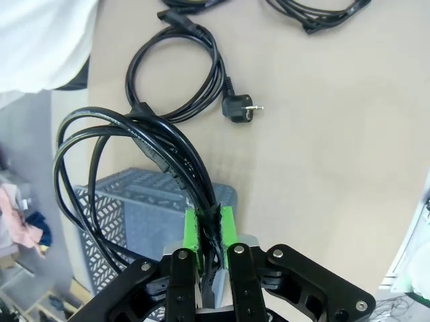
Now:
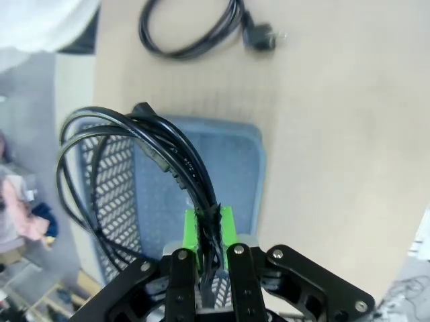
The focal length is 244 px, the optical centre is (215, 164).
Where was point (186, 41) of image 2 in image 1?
[170, 105]
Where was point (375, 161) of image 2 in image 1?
[342, 220]
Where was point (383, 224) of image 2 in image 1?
[349, 271]
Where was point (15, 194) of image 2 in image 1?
[9, 203]
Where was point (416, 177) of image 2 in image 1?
[383, 232]
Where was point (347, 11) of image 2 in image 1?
[328, 79]
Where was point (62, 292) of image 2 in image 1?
[54, 299]
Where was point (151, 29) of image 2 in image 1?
[137, 86]
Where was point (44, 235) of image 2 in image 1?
[38, 243]
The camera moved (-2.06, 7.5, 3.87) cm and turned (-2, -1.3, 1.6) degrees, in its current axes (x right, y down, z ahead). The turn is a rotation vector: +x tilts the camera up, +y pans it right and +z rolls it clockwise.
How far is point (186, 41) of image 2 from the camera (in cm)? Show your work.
Same point in image 1: (170, 105)
Lens distortion: too large to triangulate
Depth ≈ 31.6 cm
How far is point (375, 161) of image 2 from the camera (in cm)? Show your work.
Same point in image 1: (342, 220)
Lens distortion: too large to triangulate
Depth ≈ 29.9 cm
